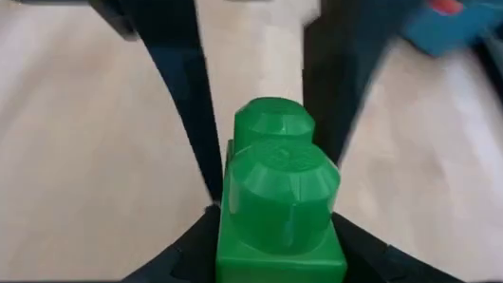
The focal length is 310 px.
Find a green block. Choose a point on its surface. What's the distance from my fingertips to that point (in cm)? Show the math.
Where the fingertips would meet: pixel (266, 218), depth ≈ 10.9 cm
Green block: pixel (280, 258), depth ≈ 7.4 cm
Ahead = object depth - fingertip depth = 7.4 - 10.9 = -3.5 cm
Right of the fingertips ≈ 0.0 cm
Down from the fingertips ≈ 0.4 cm
Total distance = sqrt(ahead^2 + right^2 + down^2) = sqrt((-3.5)^2 + 0.0^2 + 0.4^2) = 3.5 cm
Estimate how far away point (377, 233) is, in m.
0.235
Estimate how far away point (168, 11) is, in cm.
8.5
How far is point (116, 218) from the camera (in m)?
0.198
